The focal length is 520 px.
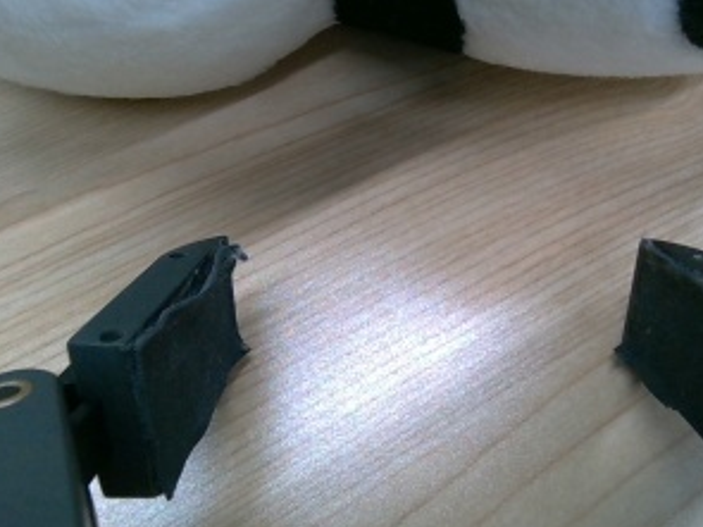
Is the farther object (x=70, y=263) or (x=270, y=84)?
(x=270, y=84)

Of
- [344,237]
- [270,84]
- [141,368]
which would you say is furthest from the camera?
[270,84]

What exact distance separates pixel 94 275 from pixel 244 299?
0.109 ft

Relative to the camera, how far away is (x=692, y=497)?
3.39 inches

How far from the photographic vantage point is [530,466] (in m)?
0.090

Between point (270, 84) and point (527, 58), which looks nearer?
point (527, 58)

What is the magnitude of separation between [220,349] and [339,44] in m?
0.094

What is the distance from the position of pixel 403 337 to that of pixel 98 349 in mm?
56

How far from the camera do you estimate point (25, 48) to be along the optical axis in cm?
9.8

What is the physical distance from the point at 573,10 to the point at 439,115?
0.163 feet

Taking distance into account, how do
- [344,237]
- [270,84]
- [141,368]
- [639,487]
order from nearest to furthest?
[141,368] → [639,487] → [344,237] → [270,84]

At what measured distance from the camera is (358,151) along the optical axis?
124 mm

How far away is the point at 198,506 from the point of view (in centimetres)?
9.1

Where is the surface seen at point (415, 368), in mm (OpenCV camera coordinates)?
(13, 20, 99)

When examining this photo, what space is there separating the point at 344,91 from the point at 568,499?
10.4cm

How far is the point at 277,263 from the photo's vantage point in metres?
0.111

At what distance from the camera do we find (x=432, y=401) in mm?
96

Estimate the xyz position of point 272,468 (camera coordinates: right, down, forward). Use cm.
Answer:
(-1.4, 3.7, 9.3)

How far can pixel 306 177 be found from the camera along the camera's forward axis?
12.1 cm

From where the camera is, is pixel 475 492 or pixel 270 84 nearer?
pixel 475 492

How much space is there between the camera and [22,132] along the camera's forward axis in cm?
13.2

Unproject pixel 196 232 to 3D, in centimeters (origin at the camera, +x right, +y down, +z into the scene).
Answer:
(-3.4, -0.7, 11.6)

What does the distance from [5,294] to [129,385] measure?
6.7 centimetres
